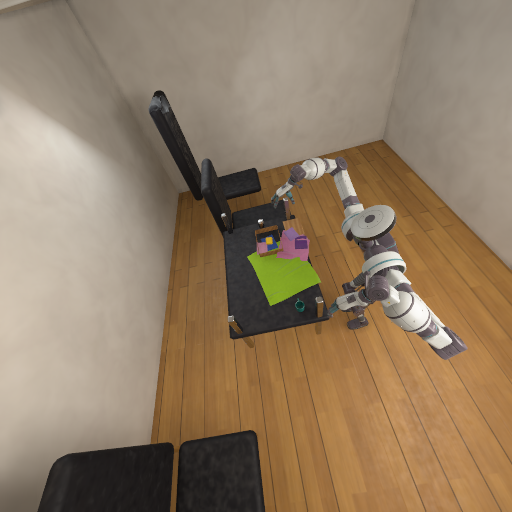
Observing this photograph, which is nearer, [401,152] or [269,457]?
[269,457]

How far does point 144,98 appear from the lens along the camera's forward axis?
3334 millimetres

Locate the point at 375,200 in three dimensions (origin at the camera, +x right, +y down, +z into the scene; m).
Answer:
(1.802, -0.837, 3.476)

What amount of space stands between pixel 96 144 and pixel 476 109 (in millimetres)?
4103

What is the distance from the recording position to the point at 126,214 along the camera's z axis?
2.732 meters

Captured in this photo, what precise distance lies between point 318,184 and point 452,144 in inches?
69.11

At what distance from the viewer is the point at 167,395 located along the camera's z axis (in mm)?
2470

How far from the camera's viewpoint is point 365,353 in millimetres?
2321

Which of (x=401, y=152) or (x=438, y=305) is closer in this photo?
(x=438, y=305)

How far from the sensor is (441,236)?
2.904 meters

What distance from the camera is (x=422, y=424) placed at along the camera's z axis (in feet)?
6.333

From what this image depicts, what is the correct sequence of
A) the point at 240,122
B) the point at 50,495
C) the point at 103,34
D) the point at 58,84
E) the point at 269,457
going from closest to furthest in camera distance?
the point at 50,495 < the point at 269,457 < the point at 58,84 < the point at 103,34 < the point at 240,122

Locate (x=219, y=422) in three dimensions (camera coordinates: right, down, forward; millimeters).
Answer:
(-353, 1612, 2232)

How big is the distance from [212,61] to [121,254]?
282.0 centimetres

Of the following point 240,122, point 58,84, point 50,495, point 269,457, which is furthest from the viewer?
point 240,122

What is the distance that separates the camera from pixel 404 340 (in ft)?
7.603

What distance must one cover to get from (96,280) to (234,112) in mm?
3133

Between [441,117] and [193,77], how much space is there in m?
3.325

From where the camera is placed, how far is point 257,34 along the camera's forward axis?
2961mm

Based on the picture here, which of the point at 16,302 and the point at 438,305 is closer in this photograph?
the point at 16,302

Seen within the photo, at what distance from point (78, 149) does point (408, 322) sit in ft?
9.682

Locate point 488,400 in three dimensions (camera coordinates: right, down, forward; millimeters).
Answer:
(1951, 1212, 1934)

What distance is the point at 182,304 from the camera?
3.099 m
